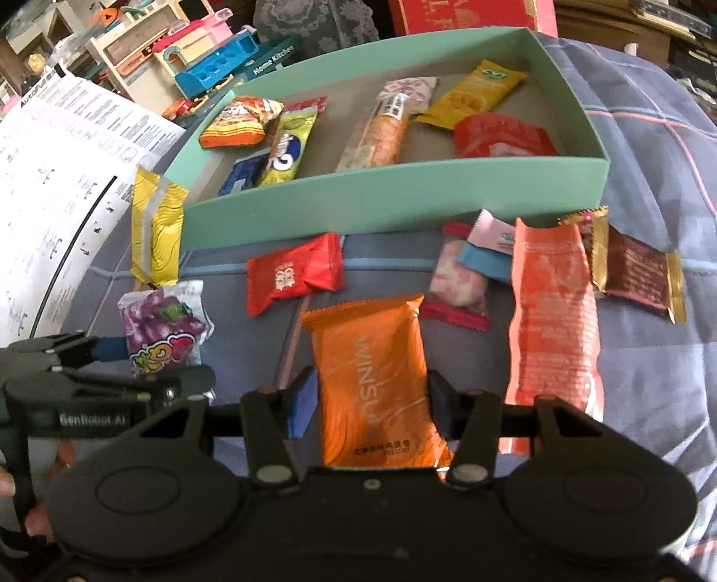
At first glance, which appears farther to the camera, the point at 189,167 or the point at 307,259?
the point at 189,167

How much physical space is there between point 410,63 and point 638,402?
14.79 inches

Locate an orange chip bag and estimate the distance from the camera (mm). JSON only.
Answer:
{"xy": [240, 121], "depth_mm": 312}

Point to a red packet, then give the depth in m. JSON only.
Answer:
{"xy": [502, 137], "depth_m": 0.197}

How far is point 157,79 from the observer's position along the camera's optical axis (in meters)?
0.71

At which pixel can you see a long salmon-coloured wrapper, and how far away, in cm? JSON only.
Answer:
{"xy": [554, 314], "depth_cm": 14.4}

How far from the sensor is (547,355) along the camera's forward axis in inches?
5.48

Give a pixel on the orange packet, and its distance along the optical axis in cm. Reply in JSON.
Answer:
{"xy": [372, 381], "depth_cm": 13.9}

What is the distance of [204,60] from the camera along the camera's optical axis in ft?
2.31

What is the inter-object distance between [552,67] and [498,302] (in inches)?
8.00

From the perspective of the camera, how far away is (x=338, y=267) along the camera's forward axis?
216 millimetres

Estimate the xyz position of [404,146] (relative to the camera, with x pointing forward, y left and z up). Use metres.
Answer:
(0.258, -0.029, 0.125)

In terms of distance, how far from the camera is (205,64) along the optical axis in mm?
709

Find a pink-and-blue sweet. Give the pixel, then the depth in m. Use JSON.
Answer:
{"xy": [489, 251], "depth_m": 0.175}

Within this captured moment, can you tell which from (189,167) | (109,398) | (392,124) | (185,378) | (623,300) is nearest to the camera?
(109,398)

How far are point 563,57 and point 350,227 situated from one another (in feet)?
1.16

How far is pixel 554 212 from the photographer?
17.5 centimetres

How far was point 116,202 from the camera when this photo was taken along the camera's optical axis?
47.6 cm

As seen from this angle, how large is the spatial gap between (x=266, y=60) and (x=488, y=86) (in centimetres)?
85.9

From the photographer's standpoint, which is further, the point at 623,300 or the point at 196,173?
the point at 196,173

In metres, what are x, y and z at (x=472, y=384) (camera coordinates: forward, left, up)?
(0.159, -0.052, -0.045)

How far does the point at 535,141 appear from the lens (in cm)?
19.8

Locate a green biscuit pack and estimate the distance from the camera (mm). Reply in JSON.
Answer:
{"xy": [287, 148], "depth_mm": 267}
